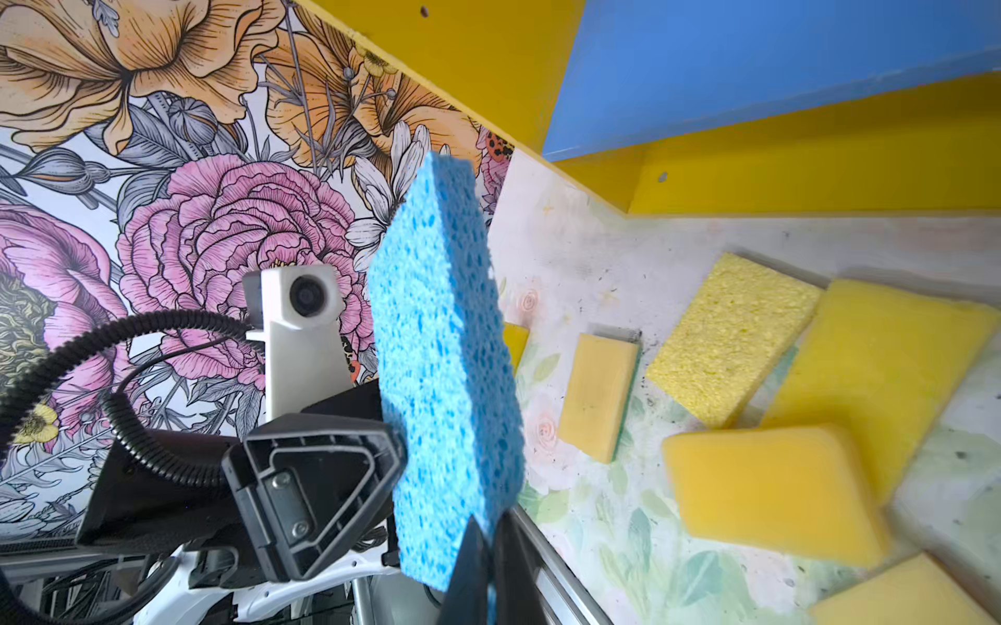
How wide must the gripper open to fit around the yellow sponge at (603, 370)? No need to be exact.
Around 66 mm across.
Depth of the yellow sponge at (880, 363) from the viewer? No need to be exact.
I'd say 210 mm.
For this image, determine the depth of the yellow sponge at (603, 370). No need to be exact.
Maybe 366 mm.
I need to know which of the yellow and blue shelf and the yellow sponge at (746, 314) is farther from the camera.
Looks like the yellow sponge.
